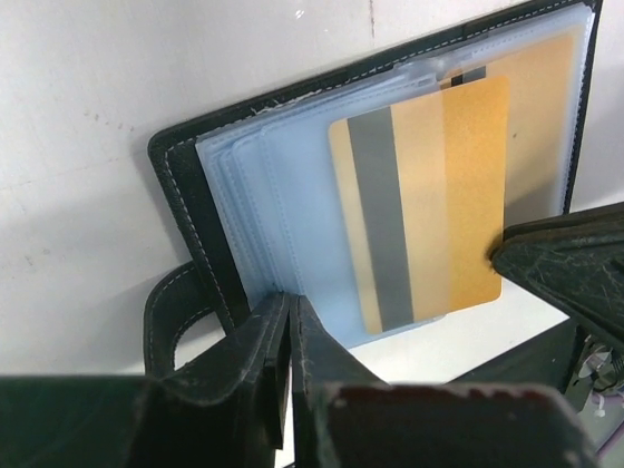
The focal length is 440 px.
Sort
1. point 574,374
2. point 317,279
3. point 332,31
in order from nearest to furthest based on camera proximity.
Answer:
1. point 332,31
2. point 317,279
3. point 574,374

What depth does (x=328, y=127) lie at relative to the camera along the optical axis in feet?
0.40

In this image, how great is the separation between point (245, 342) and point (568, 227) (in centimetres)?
11.6

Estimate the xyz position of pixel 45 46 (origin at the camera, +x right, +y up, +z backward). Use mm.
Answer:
(-57, 40, -92)

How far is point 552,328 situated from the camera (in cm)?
26.8

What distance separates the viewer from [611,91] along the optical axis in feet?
0.61

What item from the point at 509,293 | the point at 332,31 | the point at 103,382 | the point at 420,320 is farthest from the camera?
the point at 509,293

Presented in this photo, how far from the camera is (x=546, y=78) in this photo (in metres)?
0.15

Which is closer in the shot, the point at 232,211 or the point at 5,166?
the point at 5,166

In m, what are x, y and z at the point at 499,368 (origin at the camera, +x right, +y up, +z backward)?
(0.115, -0.082, -0.265)

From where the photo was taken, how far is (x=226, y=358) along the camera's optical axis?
8.6 cm

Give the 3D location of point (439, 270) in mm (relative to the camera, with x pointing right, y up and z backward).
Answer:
(46, -13, -157)

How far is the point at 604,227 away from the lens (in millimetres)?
138

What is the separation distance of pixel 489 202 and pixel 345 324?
65 millimetres

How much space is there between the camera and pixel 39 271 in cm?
11.2

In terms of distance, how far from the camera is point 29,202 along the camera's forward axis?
10.3 centimetres

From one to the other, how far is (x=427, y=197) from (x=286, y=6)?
70mm

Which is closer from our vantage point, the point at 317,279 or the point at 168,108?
the point at 168,108

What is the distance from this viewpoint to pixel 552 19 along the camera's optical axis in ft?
0.47

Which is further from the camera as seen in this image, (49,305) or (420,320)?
(420,320)

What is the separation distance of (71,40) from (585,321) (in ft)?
0.55

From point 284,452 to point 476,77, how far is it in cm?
12.3

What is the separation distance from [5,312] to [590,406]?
425 mm
